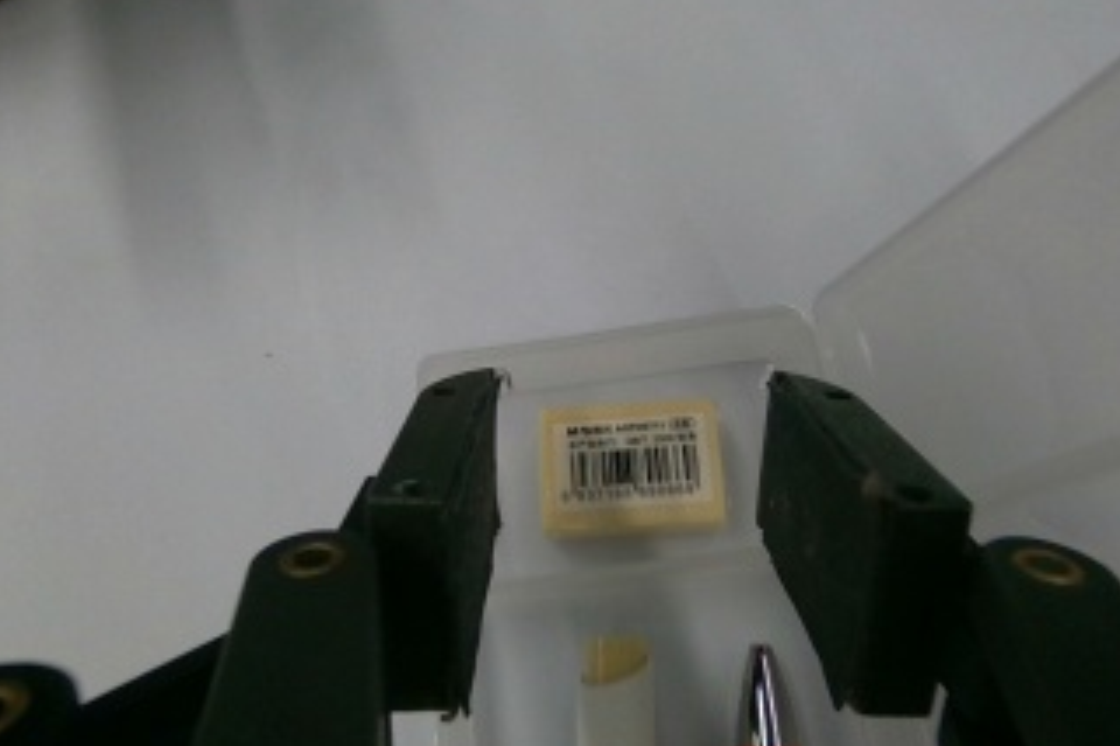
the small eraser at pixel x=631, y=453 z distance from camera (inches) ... 5.2
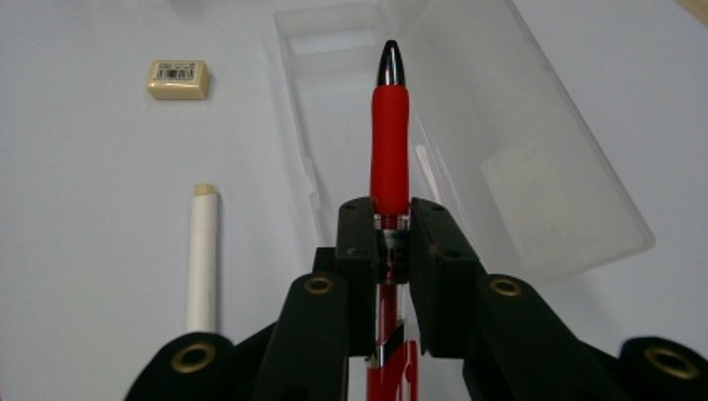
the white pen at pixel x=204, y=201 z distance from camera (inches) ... 7.6
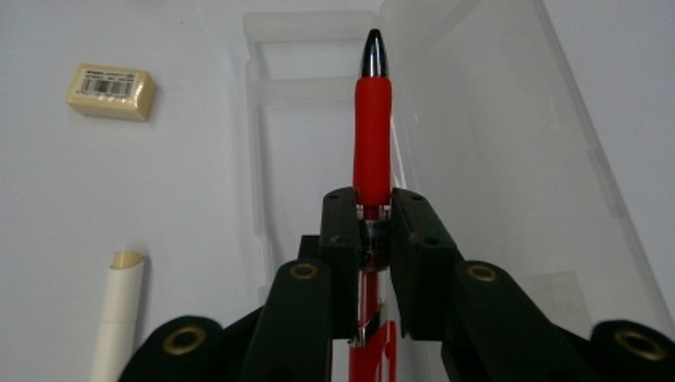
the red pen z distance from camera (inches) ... 3.2
